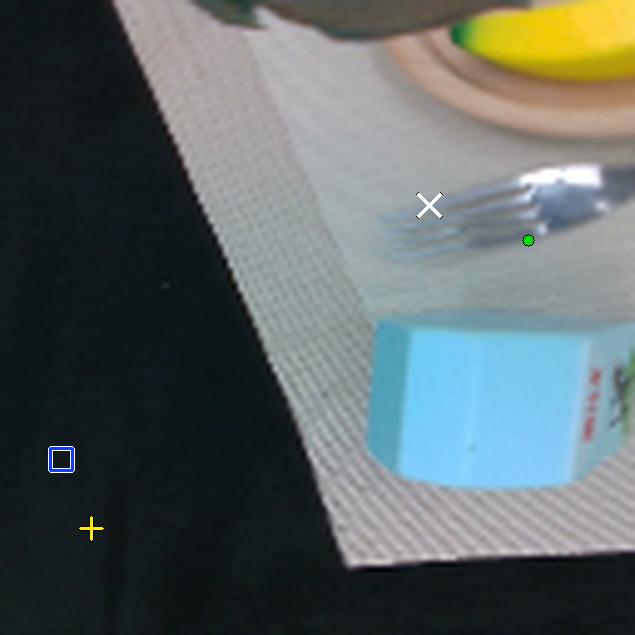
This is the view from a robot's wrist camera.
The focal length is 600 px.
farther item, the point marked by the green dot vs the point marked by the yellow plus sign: point marked by the yellow plus sign
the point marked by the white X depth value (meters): 0.280
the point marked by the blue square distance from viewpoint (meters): 0.342
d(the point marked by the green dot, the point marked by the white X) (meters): 0.038
